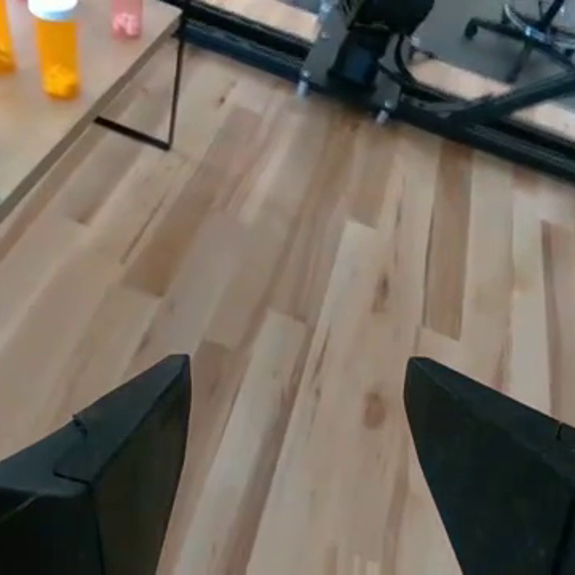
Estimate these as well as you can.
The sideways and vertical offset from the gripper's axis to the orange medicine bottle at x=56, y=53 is 135 mm to the left and 85 mm up.
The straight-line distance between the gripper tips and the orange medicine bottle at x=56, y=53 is 293 mm.
